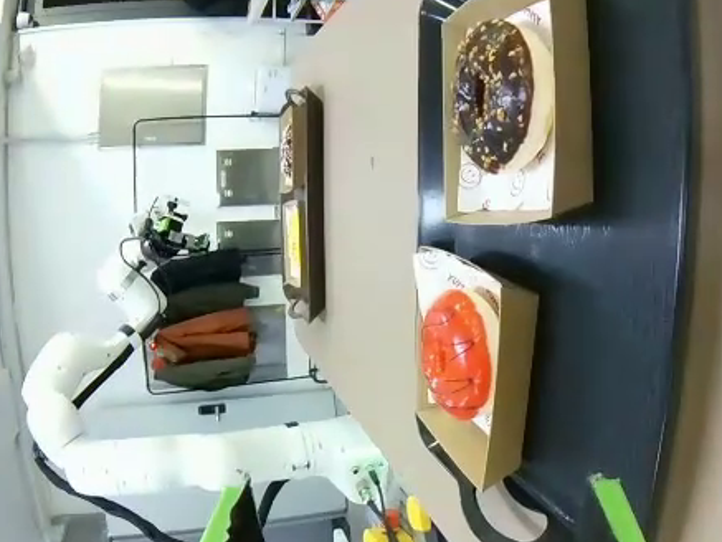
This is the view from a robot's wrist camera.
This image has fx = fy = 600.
Give me the depth of the surface at (199, 423). Give it in m. A rough figure will do.
4.5
The surface at (283, 86): more than 2 metres from the lens or not? (Y/N)
Y.
Note to self: check how much farther the surface at (258, 437) is from the camera than the surface at (233, 526). Give it in m. A rough figure will do.
1.0
I want to know how far the surface at (374, 455) is from the camera. Give it in m. A rough figure will do.
1.1
